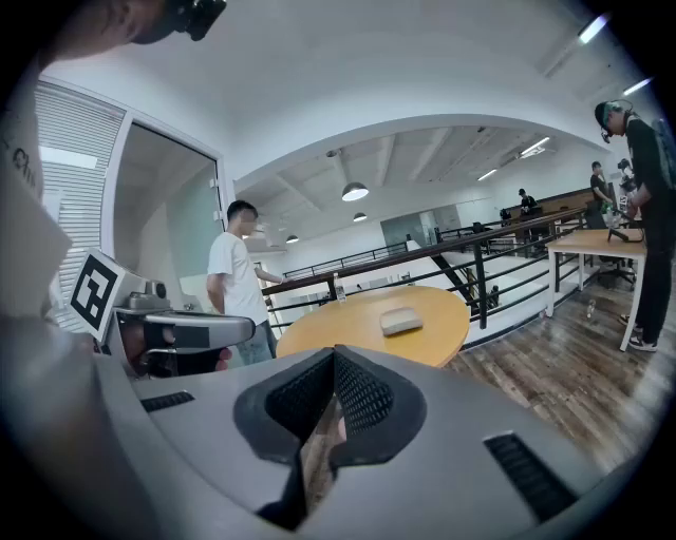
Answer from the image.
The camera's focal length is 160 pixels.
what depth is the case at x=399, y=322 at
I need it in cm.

57.5

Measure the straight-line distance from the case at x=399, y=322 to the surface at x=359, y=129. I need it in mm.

1556

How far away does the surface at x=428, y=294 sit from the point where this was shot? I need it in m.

0.865

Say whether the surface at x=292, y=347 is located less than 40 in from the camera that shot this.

Yes

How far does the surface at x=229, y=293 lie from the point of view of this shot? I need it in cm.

86.3

